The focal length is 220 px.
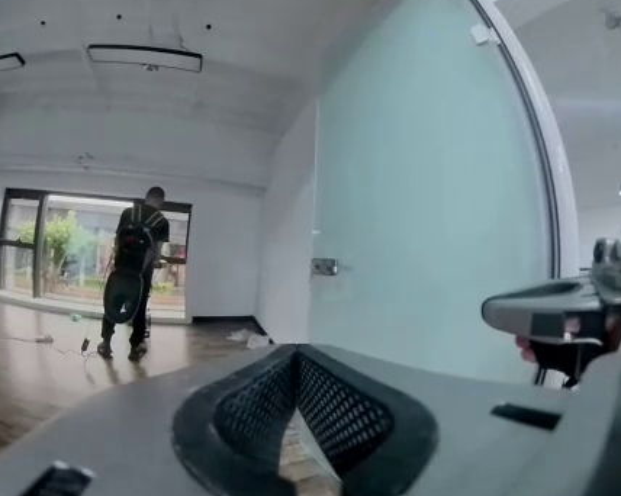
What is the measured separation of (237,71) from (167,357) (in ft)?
10.814

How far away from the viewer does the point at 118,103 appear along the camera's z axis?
2113 mm

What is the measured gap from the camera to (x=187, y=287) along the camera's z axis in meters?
2.891

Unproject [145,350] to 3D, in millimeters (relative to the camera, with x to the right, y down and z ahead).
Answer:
(-1659, 1083, 1794)

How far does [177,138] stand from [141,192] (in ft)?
3.119

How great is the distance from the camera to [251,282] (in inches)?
129.80

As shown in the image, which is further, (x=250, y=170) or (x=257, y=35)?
(x=250, y=170)

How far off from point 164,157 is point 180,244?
4.277ft

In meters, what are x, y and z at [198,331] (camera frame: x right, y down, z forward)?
(-1.474, 1.133, 2.610)

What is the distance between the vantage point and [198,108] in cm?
262.0

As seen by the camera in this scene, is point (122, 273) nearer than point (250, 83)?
Yes

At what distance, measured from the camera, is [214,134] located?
112.27 inches

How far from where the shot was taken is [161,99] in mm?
2349

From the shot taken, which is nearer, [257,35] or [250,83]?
[257,35]

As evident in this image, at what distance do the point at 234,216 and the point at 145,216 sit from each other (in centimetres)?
155.0

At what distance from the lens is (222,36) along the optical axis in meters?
1.584

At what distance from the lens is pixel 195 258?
2.930 m
